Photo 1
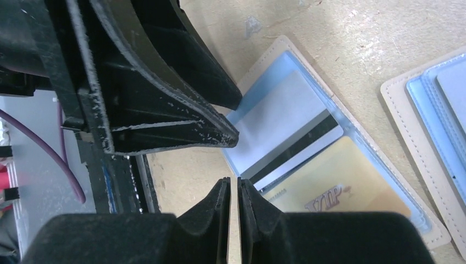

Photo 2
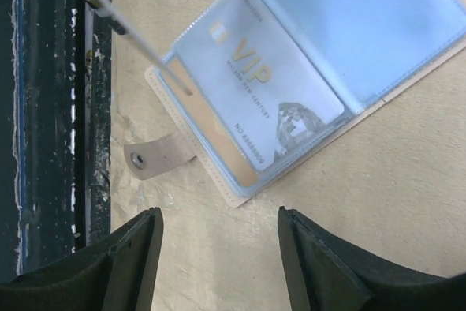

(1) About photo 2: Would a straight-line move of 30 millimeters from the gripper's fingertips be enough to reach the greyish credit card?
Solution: nope
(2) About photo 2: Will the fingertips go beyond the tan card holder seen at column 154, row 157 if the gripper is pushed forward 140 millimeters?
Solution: yep
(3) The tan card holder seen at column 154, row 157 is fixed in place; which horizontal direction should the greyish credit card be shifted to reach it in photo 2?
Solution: left
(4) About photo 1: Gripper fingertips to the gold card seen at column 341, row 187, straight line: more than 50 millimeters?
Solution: yep
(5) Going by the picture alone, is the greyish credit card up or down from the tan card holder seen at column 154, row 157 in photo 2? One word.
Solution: up
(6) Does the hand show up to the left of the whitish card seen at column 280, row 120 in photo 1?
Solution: yep
